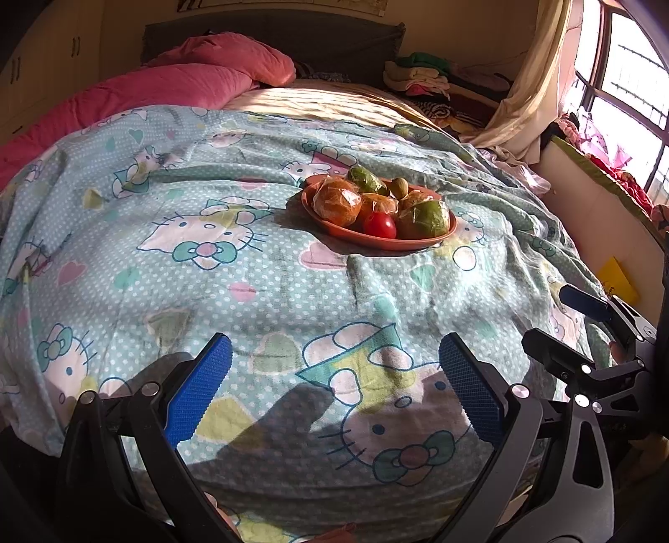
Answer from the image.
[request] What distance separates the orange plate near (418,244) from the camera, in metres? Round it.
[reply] 0.21 m.
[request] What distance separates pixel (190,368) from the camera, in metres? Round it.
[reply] 0.08 m.
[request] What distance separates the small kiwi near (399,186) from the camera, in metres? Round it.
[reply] 0.25 m.
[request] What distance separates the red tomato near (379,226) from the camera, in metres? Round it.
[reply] 0.21 m.
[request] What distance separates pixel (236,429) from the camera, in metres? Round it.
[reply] 0.11 m.
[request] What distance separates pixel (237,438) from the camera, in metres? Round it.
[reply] 0.11 m.
